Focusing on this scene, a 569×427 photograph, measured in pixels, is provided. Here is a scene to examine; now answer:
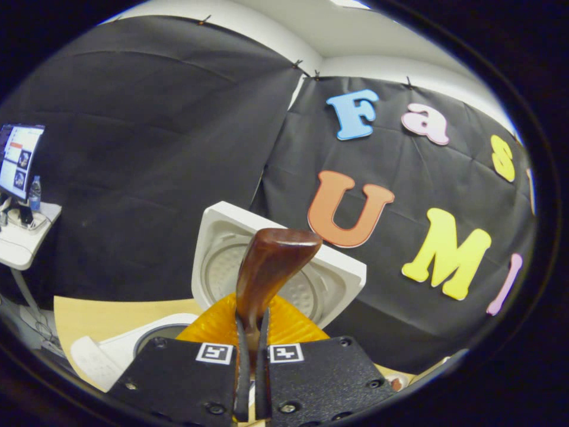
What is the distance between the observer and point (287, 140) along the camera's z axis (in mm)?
935

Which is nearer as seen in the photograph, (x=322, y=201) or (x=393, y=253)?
(x=393, y=253)

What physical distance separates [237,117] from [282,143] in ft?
0.91

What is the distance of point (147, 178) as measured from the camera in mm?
700

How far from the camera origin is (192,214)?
84.2 centimetres

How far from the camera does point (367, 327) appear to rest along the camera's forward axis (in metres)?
0.55

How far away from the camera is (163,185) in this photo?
2.462 ft

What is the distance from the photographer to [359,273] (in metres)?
0.19

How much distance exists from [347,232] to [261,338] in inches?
26.90

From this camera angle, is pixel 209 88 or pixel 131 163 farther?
pixel 209 88

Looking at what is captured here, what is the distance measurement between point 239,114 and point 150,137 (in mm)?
452

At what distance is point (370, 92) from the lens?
736 millimetres

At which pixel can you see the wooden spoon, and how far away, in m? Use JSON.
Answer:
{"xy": [268, 267], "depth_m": 0.084}

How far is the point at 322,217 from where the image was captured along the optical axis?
75.8 centimetres

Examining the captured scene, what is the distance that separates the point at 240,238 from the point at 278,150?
2.721 feet

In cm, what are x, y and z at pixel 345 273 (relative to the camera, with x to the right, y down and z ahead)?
(6.7, 7.1, 18.8)

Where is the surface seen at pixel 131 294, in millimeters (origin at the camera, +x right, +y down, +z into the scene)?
(-881, 558, 762)

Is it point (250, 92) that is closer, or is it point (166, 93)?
point (166, 93)
